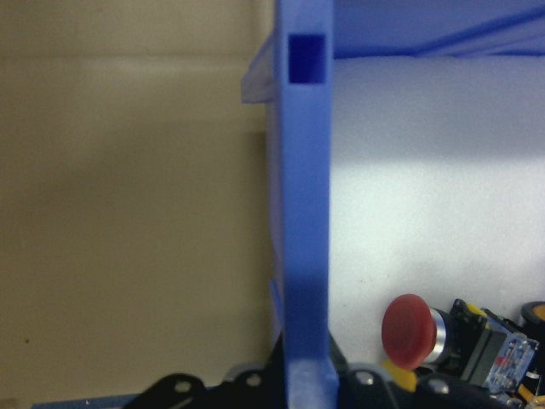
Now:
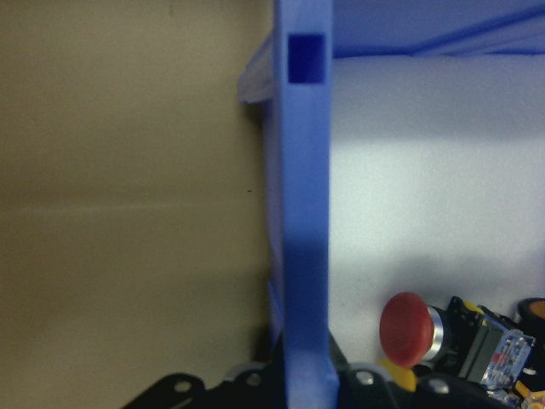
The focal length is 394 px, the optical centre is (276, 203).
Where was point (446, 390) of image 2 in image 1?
on the gripper
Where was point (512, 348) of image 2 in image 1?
moved
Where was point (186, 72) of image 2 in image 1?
out of view
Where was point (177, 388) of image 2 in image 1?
on the gripper
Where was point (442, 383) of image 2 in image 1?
on the gripper
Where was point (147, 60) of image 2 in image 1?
out of view
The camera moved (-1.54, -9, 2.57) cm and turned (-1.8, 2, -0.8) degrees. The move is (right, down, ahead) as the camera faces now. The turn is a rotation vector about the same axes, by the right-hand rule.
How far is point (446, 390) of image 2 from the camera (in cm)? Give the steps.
Same point in image 1: it moves with the camera, so can't triangulate
Depth by eye ≈ 11.4 cm
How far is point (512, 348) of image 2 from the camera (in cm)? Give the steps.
Same point in image 1: it moved, so can't triangulate
Depth by eye ≈ 22.1 cm
